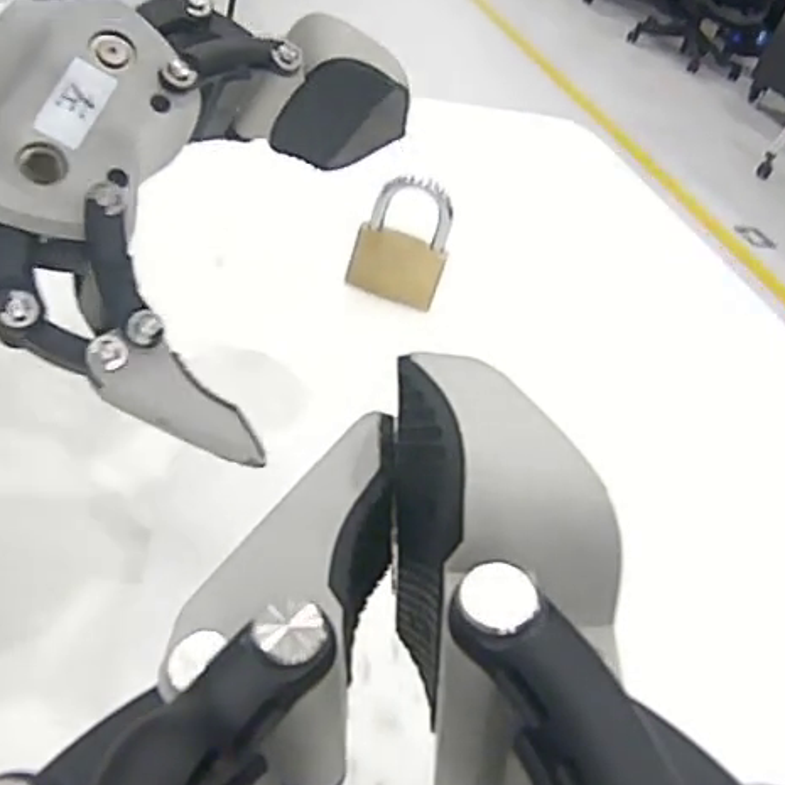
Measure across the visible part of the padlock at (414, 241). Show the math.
Physical size ~ 4.1 cm
Edges: (362, 224), (445, 252)
Apparent size = sqrt((445 - 362)**2 + (252 - 224)**2) = 88 px
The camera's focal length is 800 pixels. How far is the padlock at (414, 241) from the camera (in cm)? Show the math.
Distance from the camera = focal length * physical size / apparent size = 800 * 4.1 / 88 = 37.3 cm
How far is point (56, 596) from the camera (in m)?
0.235
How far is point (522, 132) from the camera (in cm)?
59.7
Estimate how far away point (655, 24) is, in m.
4.080
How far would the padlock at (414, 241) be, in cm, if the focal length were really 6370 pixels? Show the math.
Distance from the camera = focal length * physical size / apparent size = 6370 * 4.1 / 88 = 296.8 cm
